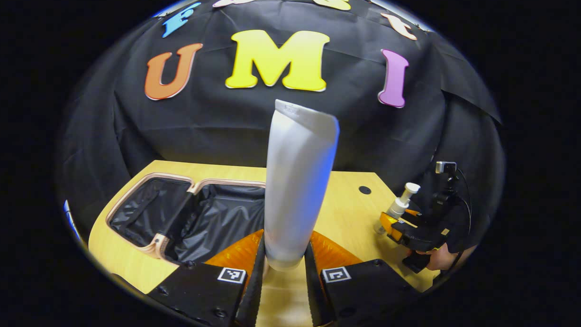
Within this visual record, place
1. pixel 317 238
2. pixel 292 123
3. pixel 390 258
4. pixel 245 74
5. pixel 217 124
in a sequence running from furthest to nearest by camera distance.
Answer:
1. pixel 217 124
2. pixel 245 74
3. pixel 390 258
4. pixel 317 238
5. pixel 292 123

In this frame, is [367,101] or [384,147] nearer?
[367,101]

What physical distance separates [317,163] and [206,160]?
620mm

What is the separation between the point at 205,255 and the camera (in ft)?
0.71

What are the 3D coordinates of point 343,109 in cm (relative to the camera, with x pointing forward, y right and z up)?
(47.3, 18.7, 21.3)

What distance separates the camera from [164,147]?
51.4 centimetres

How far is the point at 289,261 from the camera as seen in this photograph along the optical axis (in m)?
0.10

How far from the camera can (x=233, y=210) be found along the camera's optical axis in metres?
0.36

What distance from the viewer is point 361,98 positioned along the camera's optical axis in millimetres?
449

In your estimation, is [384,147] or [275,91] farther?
[384,147]

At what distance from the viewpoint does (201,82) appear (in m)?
0.40

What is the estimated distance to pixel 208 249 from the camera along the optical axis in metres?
0.23

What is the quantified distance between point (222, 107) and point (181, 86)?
223 millimetres

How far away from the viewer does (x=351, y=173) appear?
0.61 metres

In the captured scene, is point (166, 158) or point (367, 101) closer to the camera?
point (367, 101)

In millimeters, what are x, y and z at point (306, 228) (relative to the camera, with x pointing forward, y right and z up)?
(86, 10, -47)

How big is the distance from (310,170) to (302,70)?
1.564 ft

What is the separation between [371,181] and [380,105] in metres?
0.35

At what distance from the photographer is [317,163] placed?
66 mm

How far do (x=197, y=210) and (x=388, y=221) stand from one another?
0.46 metres

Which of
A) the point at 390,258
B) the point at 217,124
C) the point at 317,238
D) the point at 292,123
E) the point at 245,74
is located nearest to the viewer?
the point at 292,123

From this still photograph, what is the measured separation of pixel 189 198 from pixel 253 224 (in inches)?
6.94

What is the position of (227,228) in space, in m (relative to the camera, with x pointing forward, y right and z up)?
(0.299, -0.146, -0.172)
